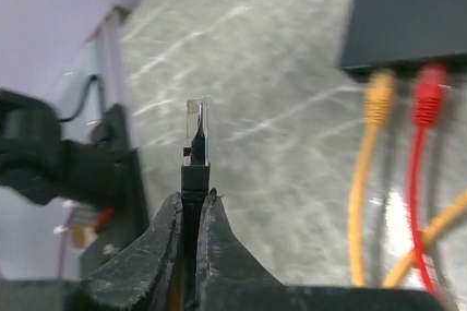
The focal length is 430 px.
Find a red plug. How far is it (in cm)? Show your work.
Pixel: (431, 85)
Endpoints: (419, 126), (438, 63)
Apparent size = √((438 - 419)² + (126 - 63)²) = 66 px
Real size ≈ 3.6 cm
Distance from the camera = focal length · real size / apparent size = 430 · 3.6 / 66 = 23.5 cm
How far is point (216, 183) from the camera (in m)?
0.36
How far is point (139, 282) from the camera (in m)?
0.08
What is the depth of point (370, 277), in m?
0.24
